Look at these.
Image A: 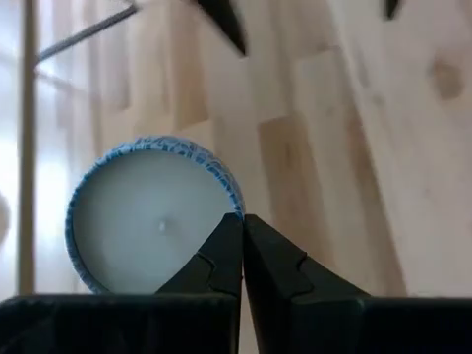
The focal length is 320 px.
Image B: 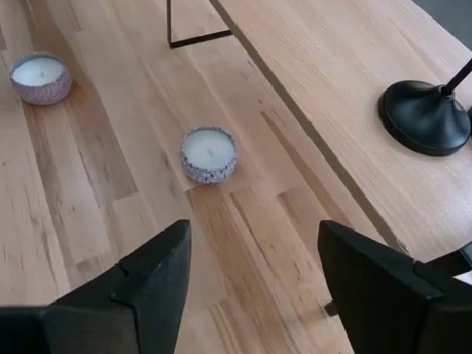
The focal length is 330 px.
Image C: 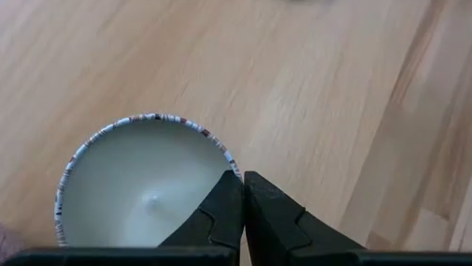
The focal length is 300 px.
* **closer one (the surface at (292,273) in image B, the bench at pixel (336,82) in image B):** the bench at pixel (336,82) in image B
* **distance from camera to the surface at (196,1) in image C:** 15 centimeters
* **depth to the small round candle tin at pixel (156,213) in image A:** 12 centimeters
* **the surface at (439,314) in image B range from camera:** 6 centimeters
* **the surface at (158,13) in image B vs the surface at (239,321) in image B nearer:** the surface at (239,321) in image B
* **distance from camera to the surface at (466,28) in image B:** 213 centimeters
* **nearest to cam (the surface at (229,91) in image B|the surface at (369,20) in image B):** the surface at (369,20) in image B
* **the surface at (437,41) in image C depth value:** 38 centimeters
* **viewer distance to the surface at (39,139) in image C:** 13 centimeters
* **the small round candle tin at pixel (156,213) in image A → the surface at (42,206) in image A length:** 34 centimeters
